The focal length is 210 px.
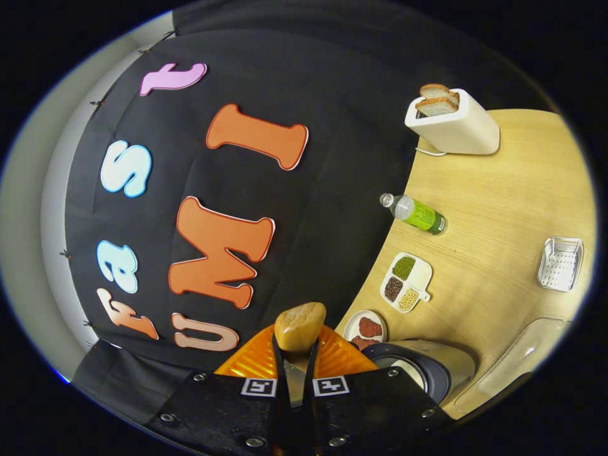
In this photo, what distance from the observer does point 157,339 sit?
2.080 feet

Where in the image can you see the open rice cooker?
[423,367]

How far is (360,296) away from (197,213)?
0.678 metres

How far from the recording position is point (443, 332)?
33.0cm

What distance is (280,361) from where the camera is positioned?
79mm

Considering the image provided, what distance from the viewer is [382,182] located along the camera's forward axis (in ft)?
2.138

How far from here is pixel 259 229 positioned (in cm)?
60.1

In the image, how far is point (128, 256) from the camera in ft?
1.708

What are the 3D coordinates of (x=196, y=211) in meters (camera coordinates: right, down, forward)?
(-0.322, -0.059, 0.541)

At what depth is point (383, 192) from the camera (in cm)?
66.4

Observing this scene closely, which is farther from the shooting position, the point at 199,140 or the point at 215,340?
the point at 215,340

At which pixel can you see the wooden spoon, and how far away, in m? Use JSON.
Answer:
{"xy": [299, 326], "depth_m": 0.096}

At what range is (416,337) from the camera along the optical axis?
399mm

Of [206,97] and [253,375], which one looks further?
[206,97]

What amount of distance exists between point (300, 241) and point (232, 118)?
1.616 feet

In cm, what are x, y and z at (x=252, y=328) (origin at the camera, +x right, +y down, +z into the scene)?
(-20.3, 45.9, 70.0)

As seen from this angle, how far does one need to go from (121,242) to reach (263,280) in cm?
55.8

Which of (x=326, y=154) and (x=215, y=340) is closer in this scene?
(x=326, y=154)

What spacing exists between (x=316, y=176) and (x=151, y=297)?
79.4 centimetres
